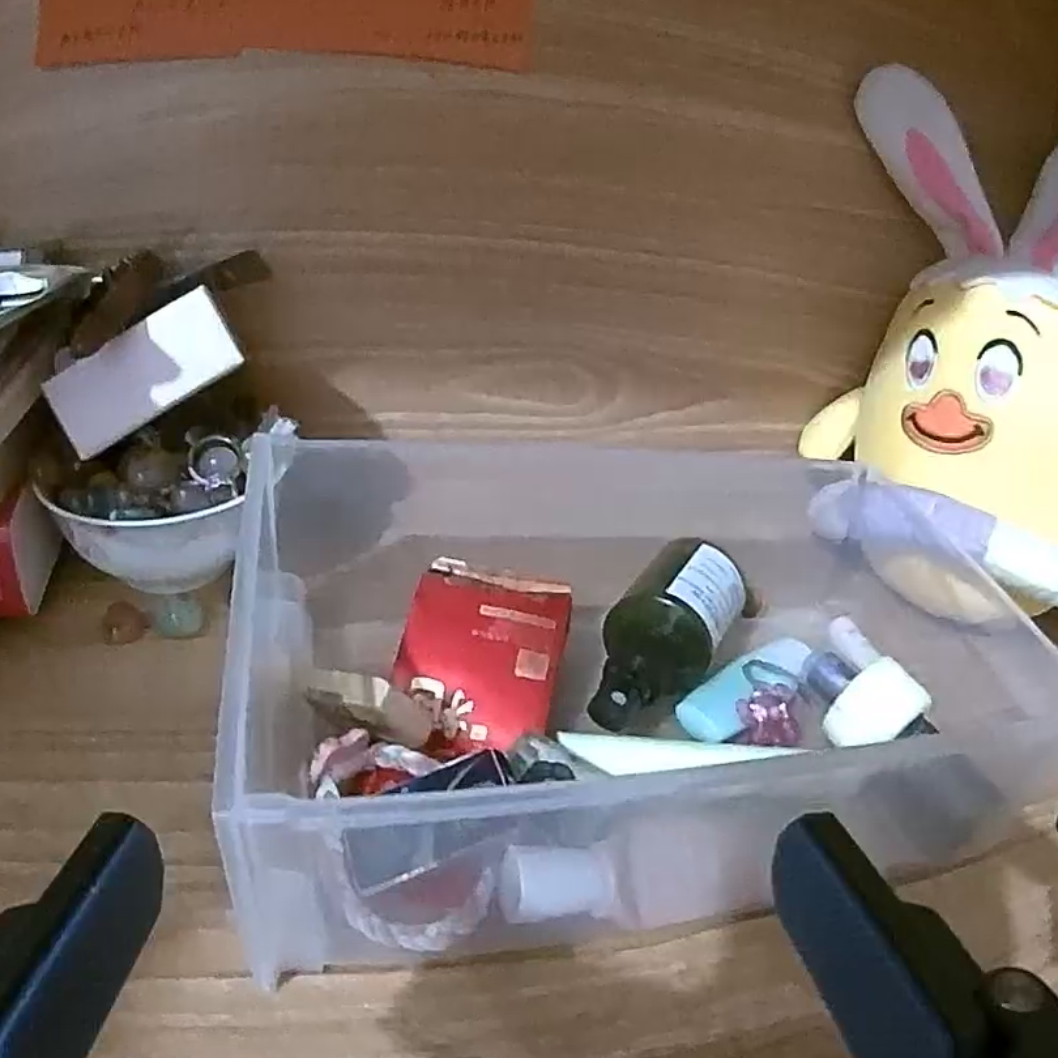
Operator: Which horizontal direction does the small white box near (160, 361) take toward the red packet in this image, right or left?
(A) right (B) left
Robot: A
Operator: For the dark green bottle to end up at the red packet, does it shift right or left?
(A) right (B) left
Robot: B
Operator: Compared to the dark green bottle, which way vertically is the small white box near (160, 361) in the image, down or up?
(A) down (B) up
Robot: B
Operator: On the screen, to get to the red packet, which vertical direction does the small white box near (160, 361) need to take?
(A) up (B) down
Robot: B
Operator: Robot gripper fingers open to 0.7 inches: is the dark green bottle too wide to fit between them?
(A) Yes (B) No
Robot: A
